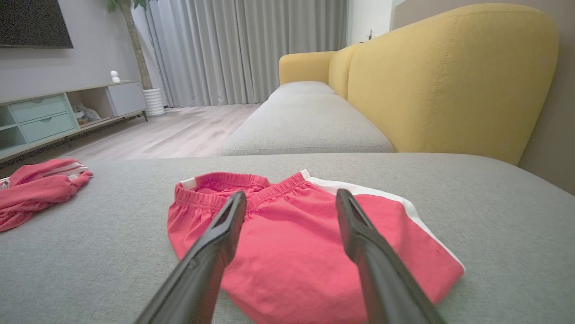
<question>How far from the camera would you say the point at (x=400, y=73) is (centimeters)? Say it as you would aloud.</question>
<answer>sixty-nine centimetres</answer>
<question>how far the point at (x=536, y=252) from the point at (x=346, y=40)
(in centimeters) Say it as you would aloud.</question>
<answer>three hundred sixty-five centimetres</answer>
<question>Tell me how far into the scene the point at (x=438, y=221) sits, measured from the camera. (in centimeters) Say it as you would aloud.</question>
<answer>twenty-six centimetres</answer>
<question>Looking at this photo, is the point at (x=285, y=74) farther from the camera than the point at (x=519, y=228)? (yes/no)</question>
<answer>yes</answer>
<question>How far does the point at (x=346, y=40) lie from the point of view of this shot (centimeters)? Say it as you would aloud.</question>
<answer>three hundred fifteen centimetres</answer>
<question>For this image, is the point at (x=536, y=252) less than 10 centimetres away from the camera? (yes/no)</question>
<answer>no</answer>
